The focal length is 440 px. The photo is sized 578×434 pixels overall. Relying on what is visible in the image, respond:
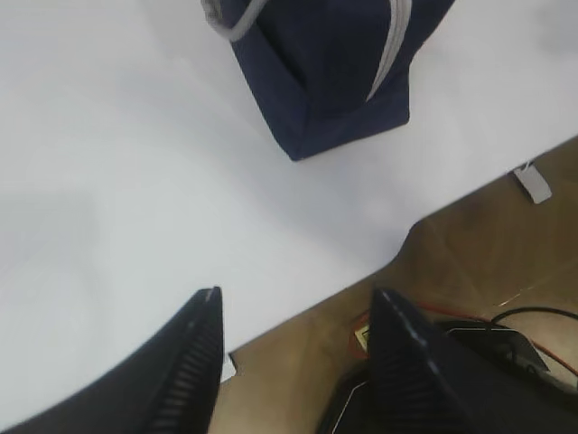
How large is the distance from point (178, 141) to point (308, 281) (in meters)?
0.203

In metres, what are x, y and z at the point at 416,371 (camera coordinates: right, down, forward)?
(0.024, 0.031, 0.083)

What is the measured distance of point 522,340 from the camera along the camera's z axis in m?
1.010

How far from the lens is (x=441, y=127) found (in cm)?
47.6

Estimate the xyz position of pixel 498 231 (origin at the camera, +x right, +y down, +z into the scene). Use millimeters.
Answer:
(572, 78, 1219)

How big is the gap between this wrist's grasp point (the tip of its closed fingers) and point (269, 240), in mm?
321

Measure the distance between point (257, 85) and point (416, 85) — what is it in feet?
0.585

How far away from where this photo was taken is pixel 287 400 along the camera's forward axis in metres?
1.082

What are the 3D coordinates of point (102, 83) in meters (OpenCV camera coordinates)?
(-0.209, -0.133, 0.500)

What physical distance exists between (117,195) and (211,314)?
0.390m

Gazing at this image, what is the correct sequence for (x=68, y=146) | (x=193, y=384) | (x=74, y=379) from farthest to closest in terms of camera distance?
(x=68, y=146) → (x=74, y=379) → (x=193, y=384)

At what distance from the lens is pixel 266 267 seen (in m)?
0.431

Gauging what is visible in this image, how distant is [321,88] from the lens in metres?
0.343

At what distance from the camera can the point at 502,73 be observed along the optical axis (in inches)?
19.51

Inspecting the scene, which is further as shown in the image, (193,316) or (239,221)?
(239,221)

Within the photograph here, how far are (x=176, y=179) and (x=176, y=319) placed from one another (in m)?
0.380

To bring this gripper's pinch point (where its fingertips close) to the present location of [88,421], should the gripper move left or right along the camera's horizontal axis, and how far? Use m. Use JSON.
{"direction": "left", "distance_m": 0.030}

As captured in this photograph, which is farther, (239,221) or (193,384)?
(239,221)

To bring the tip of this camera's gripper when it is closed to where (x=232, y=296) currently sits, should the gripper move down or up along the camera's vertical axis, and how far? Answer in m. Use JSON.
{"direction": "down", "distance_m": 0.054}

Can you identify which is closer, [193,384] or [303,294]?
[193,384]

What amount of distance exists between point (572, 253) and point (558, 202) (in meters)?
0.145

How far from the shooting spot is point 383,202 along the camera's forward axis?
1.481ft

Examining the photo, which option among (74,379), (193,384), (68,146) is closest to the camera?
(193,384)

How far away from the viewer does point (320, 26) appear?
0.298 meters

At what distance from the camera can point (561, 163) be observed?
1.278 meters

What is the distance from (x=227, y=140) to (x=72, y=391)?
0.276 meters

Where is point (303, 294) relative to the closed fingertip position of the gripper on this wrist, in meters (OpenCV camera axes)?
(0.011, 0.052, 0.302)
